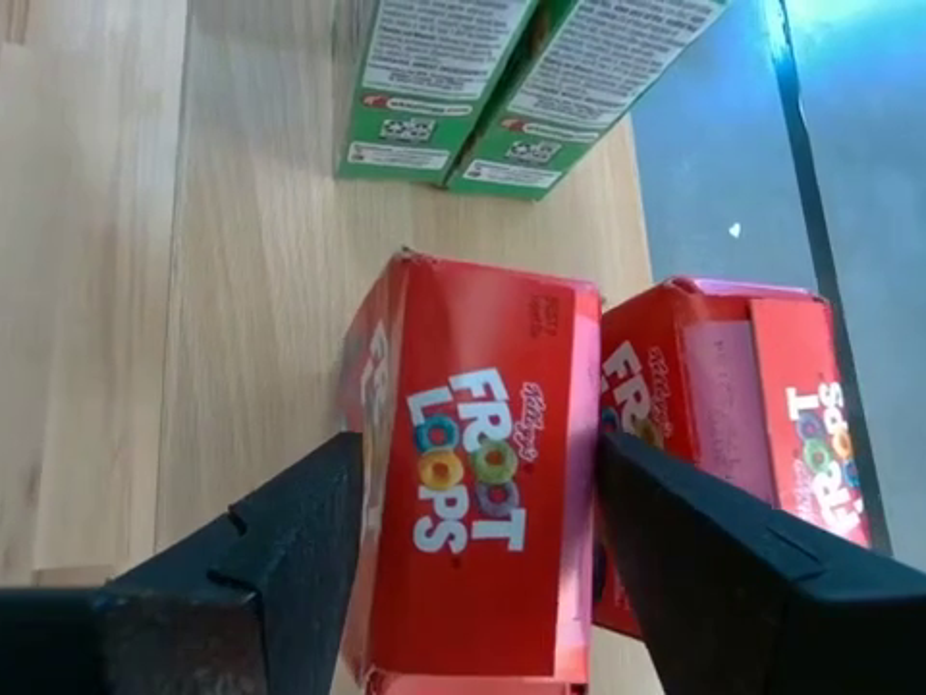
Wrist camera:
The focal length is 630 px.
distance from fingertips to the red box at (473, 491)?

12 millimetres

